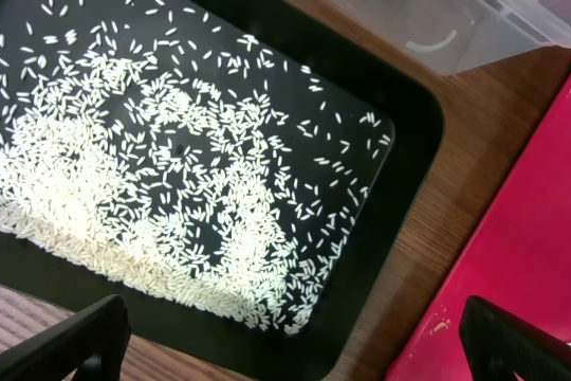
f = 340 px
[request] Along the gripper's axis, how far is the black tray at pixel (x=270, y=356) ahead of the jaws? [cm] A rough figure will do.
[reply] About 7 centimetres.
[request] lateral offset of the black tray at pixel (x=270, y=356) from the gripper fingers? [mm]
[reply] Left 16 millimetres.
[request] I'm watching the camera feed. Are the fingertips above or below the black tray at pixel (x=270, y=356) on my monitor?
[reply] Above.
